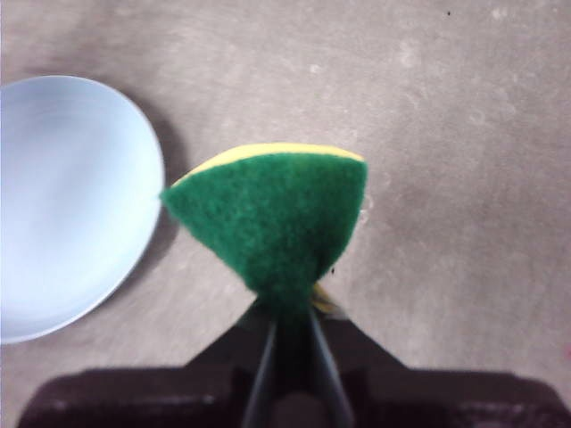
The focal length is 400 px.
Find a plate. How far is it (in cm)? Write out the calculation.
Location: (84, 169)
Opposite edges: (82, 78), (82, 315)
Size in pixels = 315 − 78 = 237 px
True size ≈ 18.2 cm
Depth = focal length × true size ÷ size in pixels = 400 × 18.2 ÷ 237 = 30.7 cm
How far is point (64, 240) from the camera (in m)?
0.300
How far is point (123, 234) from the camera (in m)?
0.297
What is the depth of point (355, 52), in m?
0.335
